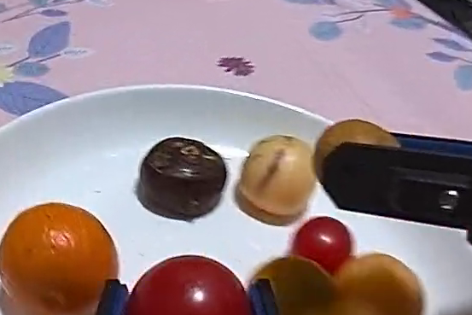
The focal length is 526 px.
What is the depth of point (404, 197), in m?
0.12
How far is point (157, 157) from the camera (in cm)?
24.9
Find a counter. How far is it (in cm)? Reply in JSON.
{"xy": [107, 50], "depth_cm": 37.3}
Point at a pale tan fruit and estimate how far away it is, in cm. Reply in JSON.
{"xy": [276, 179], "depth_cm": 24.4}
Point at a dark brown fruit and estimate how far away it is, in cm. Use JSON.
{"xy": [181, 176], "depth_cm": 24.3}
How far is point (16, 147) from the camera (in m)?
0.24
